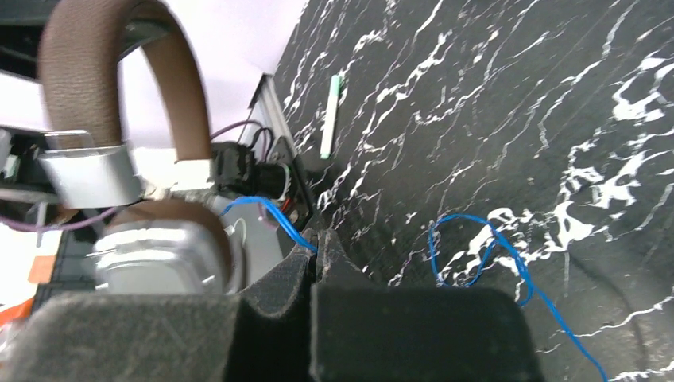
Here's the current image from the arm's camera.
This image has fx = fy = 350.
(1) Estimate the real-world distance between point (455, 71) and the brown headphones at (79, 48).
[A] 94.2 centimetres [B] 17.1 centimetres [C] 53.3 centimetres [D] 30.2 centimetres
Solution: D
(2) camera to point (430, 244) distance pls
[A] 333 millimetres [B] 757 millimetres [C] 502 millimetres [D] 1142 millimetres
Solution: A
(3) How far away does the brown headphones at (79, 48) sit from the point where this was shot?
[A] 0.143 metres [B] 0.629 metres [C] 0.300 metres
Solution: A
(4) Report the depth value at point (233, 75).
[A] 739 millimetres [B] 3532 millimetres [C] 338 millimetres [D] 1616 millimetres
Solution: A
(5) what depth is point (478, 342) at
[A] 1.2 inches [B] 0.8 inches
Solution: A
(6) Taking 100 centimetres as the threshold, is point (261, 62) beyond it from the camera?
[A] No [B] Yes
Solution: A
